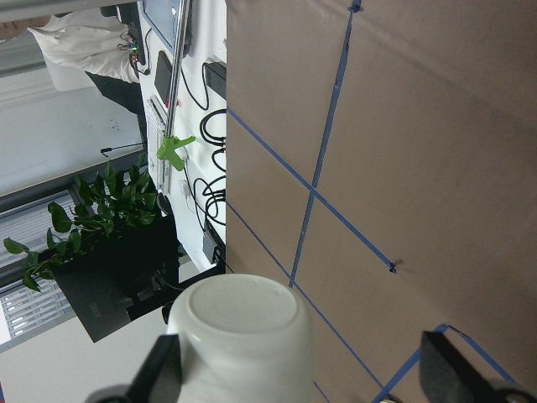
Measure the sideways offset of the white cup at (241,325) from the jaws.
Just about 2.3 centimeters to the left.
